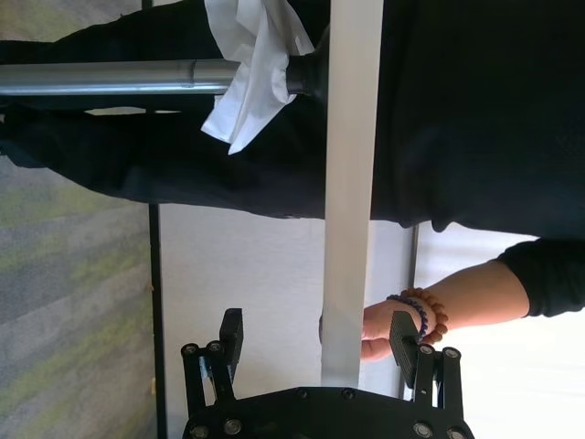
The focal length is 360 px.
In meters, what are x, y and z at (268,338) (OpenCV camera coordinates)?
(-0.093, 0.448, 1.378)

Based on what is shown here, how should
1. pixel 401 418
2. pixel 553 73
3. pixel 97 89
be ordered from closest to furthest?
pixel 401 418 < pixel 97 89 < pixel 553 73

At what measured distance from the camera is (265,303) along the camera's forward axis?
1.356 meters

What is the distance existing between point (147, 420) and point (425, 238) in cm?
129.6

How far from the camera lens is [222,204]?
0.637 m

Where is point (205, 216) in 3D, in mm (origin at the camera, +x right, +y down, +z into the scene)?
(-327, -20, 1352)

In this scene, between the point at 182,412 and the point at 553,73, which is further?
the point at 182,412

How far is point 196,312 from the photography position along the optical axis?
1.419 m

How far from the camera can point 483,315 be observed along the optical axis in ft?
1.685

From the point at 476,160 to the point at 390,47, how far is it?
7.10 inches

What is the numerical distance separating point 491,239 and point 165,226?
1.154 meters

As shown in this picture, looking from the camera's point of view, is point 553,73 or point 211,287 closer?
point 553,73

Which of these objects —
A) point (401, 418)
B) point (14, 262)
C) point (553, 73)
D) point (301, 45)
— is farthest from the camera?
point (14, 262)

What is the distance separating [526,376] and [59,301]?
146.9cm

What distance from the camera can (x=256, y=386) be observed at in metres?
1.423

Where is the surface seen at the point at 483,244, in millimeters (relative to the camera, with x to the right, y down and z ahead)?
(620, 75, 1161)

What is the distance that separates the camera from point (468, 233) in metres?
1.166

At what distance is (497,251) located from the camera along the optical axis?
3.792 feet

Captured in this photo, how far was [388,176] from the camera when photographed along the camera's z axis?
0.507 m

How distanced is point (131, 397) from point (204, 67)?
1.403 metres

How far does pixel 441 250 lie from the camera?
1192mm

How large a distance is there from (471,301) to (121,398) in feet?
4.121

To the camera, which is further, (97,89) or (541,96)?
(541,96)
